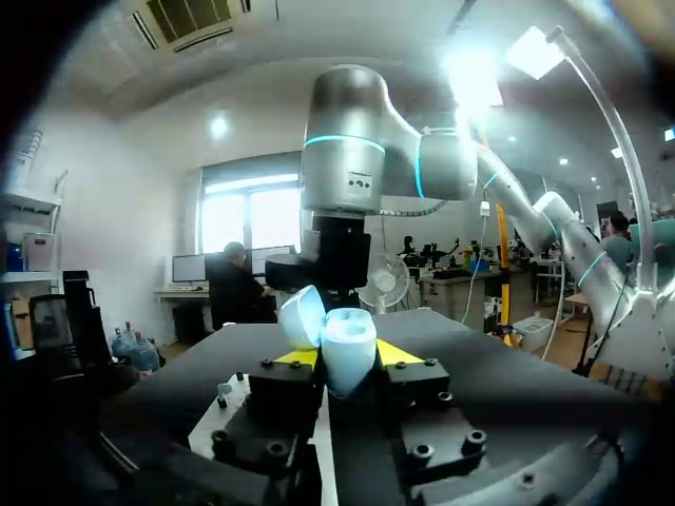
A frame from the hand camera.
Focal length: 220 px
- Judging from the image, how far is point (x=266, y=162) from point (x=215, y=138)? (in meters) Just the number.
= 0.84
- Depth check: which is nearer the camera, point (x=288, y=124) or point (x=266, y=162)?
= point (x=288, y=124)
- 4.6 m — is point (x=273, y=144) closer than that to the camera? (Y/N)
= Y.
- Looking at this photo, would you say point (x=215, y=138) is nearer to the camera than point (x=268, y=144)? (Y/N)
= Y.
